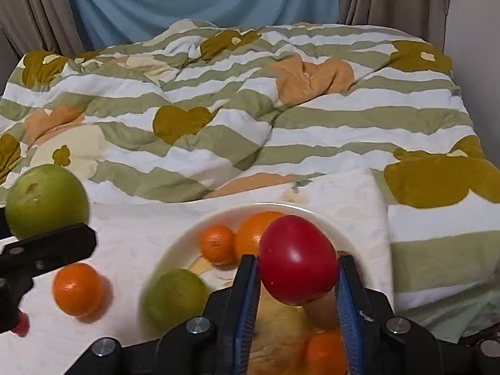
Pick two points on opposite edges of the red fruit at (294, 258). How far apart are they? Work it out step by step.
Physical size ≈ 3.2 cm
Edges: (275, 220), (314, 298)
Apparent size = √((314 - 275)² + (298 - 220)²) = 87 px
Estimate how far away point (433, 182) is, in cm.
45.8
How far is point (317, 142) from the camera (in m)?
0.68
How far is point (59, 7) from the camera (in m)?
0.99
